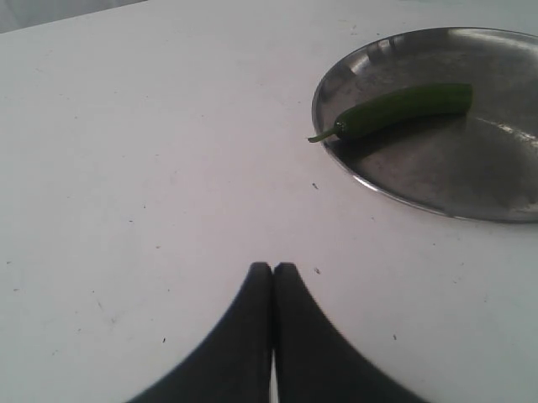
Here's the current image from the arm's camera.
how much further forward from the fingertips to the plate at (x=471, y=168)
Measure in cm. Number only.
20.0
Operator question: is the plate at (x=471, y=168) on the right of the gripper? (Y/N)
Y
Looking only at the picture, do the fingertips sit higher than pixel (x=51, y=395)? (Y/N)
Y
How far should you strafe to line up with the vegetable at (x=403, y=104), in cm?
right: 10.9
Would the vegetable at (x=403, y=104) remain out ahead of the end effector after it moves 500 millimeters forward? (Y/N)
N
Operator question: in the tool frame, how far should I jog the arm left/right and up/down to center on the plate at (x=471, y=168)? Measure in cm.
right: 15.3 and down: 2.9
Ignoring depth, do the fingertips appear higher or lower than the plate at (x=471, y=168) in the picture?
lower
